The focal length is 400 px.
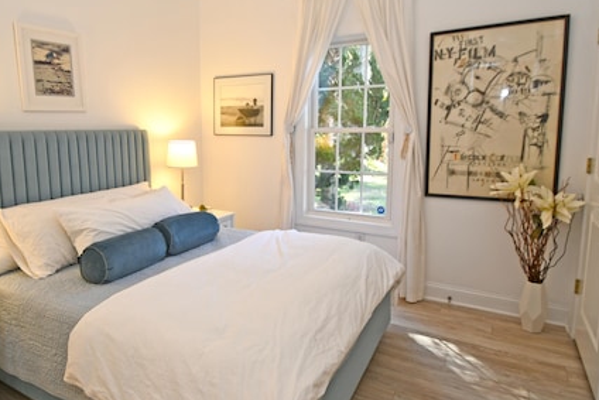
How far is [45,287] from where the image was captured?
193 cm

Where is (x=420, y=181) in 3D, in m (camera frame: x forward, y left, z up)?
(3.34, -0.93, 0.16)

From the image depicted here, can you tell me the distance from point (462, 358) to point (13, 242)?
2766 millimetres

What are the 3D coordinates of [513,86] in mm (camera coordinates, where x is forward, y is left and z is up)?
(3044, -1497, 816)

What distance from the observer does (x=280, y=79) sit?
12.3 feet

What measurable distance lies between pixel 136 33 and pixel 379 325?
300 cm

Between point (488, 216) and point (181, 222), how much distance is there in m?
2.28

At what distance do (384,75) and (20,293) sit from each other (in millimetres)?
2914

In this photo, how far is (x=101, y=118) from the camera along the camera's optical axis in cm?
306

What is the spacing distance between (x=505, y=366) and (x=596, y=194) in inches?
45.7

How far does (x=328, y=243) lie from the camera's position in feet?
8.53

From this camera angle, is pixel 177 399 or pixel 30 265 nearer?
pixel 177 399

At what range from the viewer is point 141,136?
11.0 ft

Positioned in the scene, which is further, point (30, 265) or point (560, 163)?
point (560, 163)

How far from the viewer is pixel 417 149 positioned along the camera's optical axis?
331cm

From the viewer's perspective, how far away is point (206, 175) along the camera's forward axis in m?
4.31

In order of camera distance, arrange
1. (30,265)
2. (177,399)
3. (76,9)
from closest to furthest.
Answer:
(177,399) → (30,265) → (76,9)

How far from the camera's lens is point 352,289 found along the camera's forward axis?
2119mm

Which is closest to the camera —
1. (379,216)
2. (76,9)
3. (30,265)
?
(30,265)

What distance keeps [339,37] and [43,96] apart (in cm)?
244

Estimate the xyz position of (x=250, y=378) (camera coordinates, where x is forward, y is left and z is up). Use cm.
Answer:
(135, 17, -58)

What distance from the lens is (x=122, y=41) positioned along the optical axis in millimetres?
3155

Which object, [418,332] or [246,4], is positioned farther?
[246,4]
